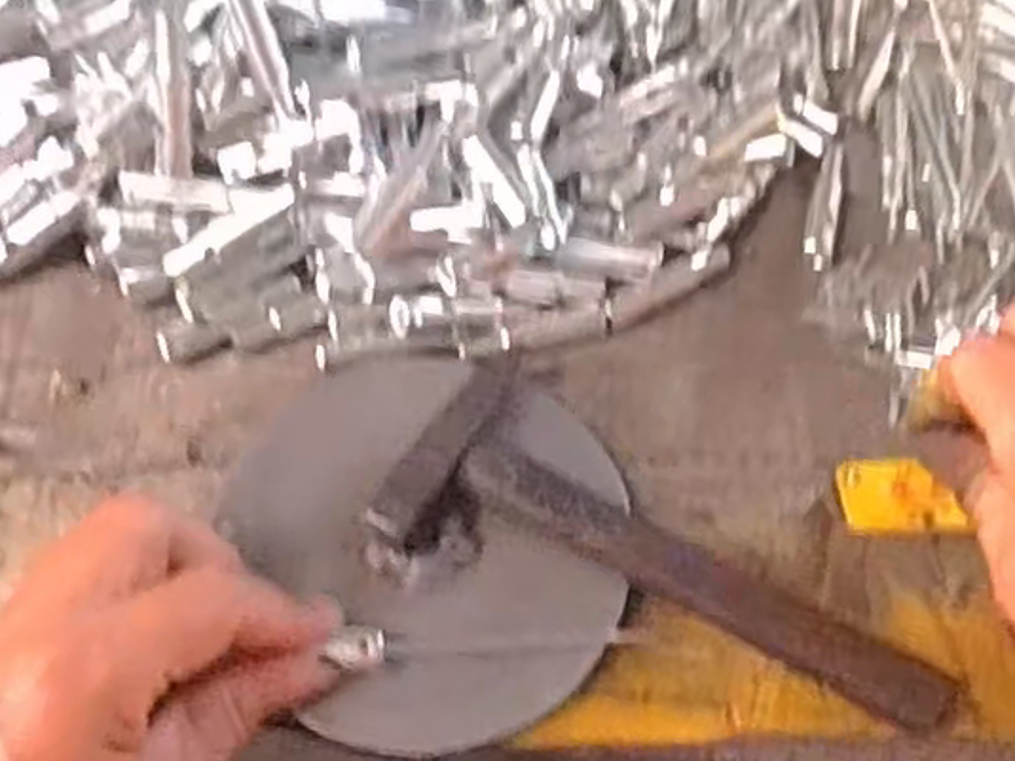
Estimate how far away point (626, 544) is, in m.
0.359
